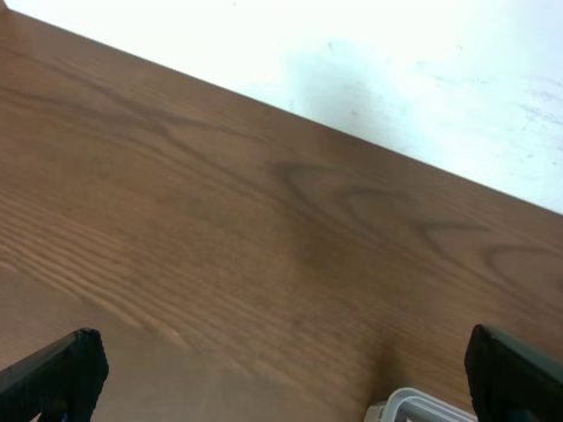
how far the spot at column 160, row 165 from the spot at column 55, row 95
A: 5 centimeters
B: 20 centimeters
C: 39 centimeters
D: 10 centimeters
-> B: 20 centimeters
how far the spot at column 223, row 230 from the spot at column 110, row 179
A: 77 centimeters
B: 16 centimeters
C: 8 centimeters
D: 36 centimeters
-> B: 16 centimeters
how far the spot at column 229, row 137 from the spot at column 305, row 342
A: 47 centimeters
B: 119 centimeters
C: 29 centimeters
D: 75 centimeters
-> C: 29 centimeters
